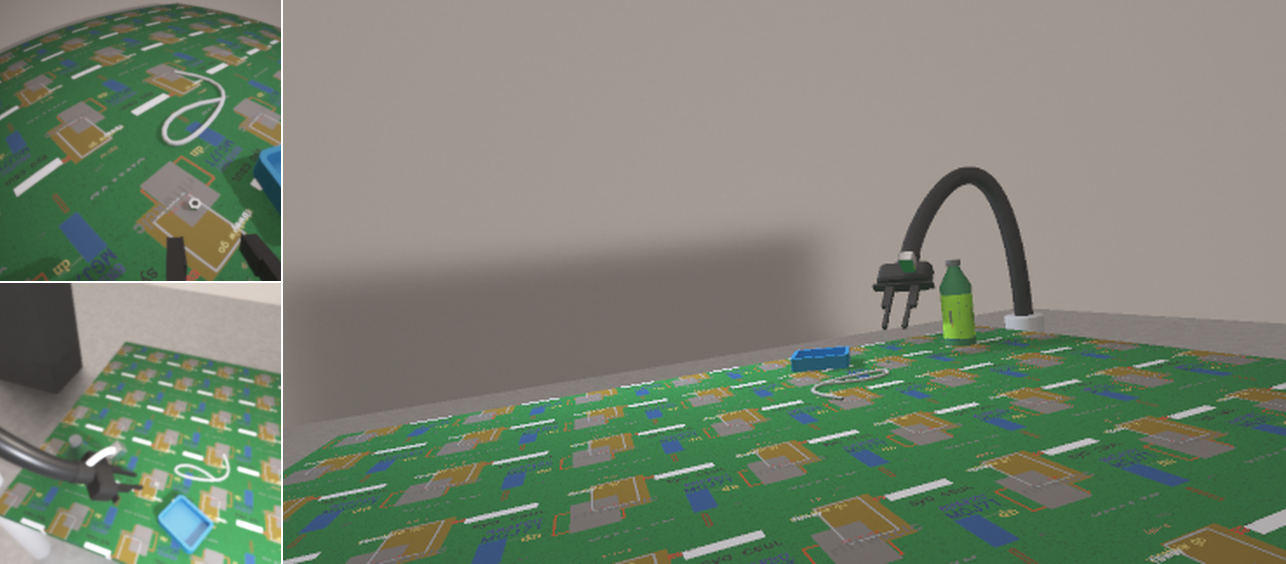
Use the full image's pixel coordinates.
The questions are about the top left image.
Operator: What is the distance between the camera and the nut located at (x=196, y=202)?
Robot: It's 18.9 centimeters away.
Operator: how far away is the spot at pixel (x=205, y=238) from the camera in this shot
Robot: That's 16.5 centimeters.
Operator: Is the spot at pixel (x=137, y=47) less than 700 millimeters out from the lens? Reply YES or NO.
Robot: YES
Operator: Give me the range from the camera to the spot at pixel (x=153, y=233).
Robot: Its depth is about 17.3 centimeters.
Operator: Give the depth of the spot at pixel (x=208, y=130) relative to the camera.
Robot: The spot at pixel (x=208, y=130) sits about 26.3 centimeters away.
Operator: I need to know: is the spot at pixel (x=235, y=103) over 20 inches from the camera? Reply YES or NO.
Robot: NO
